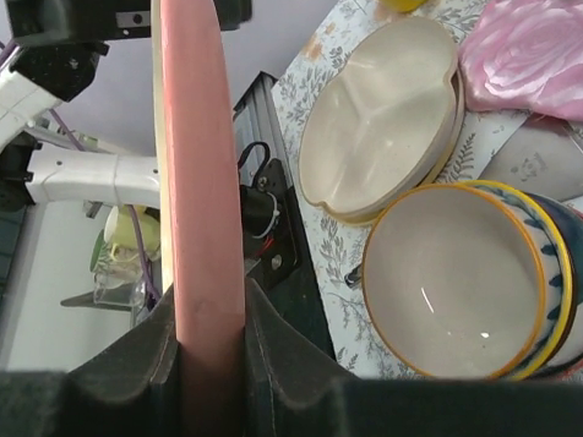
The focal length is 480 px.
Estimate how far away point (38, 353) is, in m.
2.339
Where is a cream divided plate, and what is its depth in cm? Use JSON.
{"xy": [380, 126], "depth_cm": 47.8}
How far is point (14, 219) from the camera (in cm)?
251.8
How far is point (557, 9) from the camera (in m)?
0.374
